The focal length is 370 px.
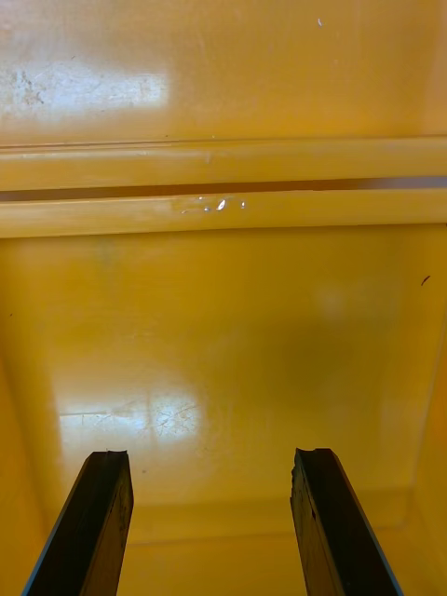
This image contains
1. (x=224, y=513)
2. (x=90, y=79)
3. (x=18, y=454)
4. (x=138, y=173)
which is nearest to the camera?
(x=138, y=173)

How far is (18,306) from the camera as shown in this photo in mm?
230

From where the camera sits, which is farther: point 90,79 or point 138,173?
point 90,79

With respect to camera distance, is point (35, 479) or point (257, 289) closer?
point (257, 289)

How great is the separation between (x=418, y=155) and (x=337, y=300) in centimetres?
10.9

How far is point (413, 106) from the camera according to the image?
0.664 feet

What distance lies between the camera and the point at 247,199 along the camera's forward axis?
152mm

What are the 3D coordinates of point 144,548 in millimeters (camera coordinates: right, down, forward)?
(-58, 215, 299)

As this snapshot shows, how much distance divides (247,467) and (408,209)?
218 millimetres

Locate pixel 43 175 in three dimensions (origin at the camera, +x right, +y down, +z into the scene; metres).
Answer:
(-0.069, -0.046, 0.147)

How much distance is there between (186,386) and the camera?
0.254 m

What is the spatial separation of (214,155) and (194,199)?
0.019 meters

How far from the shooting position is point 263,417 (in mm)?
265

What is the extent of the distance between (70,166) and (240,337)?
0.148 m

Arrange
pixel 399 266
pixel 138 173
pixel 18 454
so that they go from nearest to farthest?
pixel 138 173, pixel 399 266, pixel 18 454

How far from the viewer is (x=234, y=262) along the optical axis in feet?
0.744

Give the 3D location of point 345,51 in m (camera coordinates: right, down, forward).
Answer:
(0.069, -0.126, 0.192)

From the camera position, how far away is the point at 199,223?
0.155m

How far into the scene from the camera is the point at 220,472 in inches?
11.01

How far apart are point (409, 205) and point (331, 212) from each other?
0.111 ft

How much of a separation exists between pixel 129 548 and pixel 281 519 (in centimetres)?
12.8

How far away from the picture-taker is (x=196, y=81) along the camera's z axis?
0.637 ft
